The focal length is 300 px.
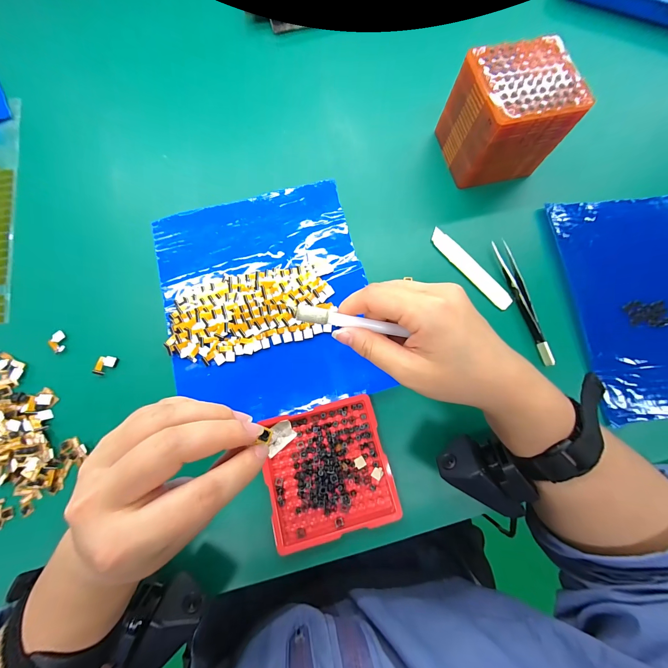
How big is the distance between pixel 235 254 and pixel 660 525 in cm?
38.3

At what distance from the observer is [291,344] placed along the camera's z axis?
276mm

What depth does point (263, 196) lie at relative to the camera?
0.313 metres

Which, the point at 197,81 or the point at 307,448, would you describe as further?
the point at 197,81

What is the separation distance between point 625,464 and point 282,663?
0.888 ft

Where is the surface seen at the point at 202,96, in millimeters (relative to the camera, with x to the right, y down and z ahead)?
(-160, -287, 357)

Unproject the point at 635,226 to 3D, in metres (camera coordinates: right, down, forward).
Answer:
(0.308, -0.109, 0.301)

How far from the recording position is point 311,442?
252 mm

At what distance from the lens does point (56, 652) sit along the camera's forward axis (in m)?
0.159

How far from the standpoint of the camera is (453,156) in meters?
0.313

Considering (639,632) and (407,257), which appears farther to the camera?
(407,257)

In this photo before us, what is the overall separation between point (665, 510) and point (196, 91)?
0.586 metres

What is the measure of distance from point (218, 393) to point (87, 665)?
6.67 inches

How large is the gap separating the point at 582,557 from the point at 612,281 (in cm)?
25.0

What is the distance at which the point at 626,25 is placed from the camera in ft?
1.337

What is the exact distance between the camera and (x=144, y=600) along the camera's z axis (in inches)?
7.83

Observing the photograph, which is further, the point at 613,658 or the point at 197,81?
the point at 197,81

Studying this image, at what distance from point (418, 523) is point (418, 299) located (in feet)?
0.625

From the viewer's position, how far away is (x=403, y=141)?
335mm

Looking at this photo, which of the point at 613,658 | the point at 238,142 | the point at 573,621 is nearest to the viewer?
the point at 613,658

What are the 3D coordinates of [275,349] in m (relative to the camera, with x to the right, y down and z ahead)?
(-0.055, 0.015, 0.274)

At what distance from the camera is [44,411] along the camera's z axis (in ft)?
0.834

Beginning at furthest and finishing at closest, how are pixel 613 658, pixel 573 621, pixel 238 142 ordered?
pixel 238 142
pixel 573 621
pixel 613 658
